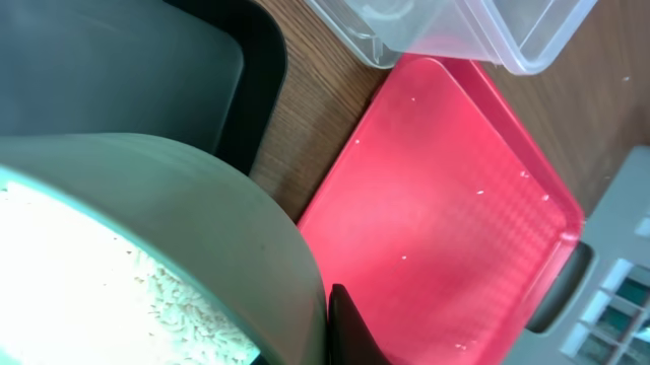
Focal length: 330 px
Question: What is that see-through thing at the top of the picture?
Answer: It's a clear plastic container.

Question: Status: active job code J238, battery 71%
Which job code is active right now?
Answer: J238

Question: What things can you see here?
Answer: There is a pale green bowl with white grains in it, a red tray, a black tray, a clear plastic container and a grey plastic item with a grid of openings, on a wooden surface.

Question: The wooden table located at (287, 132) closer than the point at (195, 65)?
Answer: no

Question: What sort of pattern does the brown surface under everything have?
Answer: It has a streaky wood-grain pattern.

